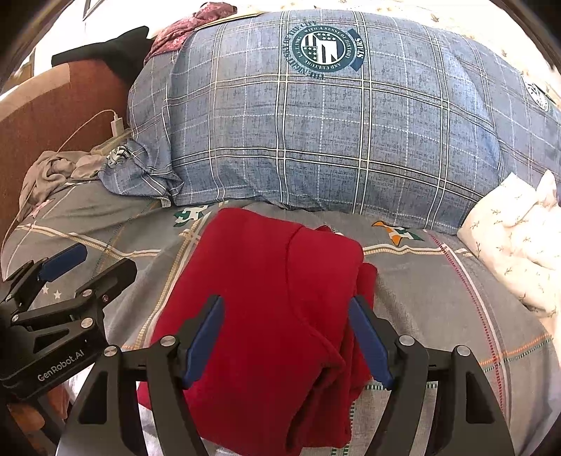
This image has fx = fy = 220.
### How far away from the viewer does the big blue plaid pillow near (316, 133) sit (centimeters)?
About 34.5 centimeters

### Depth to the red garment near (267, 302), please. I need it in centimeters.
About 17.2 centimeters

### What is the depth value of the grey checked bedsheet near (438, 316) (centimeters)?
About 20.1 centimeters

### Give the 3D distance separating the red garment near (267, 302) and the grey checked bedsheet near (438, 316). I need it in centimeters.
About 20.9 centimeters

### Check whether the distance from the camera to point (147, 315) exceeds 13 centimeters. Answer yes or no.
Yes

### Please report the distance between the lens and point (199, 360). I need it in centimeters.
About 7.2 centimeters

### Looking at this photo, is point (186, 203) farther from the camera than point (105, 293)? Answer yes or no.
Yes

